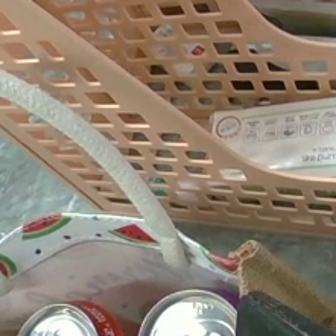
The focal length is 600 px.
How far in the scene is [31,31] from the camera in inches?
9.55

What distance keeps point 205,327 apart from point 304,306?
6.4 centimetres

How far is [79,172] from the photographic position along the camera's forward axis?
0.392 m

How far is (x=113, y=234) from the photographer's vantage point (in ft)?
0.986

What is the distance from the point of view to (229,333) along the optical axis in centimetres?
27.4

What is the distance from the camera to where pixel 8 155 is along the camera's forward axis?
523mm

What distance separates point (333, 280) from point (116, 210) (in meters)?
0.161

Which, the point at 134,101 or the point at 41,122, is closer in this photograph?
the point at 134,101

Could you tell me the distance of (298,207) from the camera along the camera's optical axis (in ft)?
1.183

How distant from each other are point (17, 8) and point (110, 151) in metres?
0.065

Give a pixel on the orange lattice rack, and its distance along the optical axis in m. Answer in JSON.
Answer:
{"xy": [199, 5], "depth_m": 0.355}

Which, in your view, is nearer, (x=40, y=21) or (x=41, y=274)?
(x=40, y=21)

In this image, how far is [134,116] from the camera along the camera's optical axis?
0.307m

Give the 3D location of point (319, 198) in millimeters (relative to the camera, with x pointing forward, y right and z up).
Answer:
(343, 83, -18)

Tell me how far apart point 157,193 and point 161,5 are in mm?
122

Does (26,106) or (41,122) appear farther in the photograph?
(41,122)

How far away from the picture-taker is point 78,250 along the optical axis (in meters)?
0.323

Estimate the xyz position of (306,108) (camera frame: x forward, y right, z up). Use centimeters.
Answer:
(38.9, 8.4, 3.6)
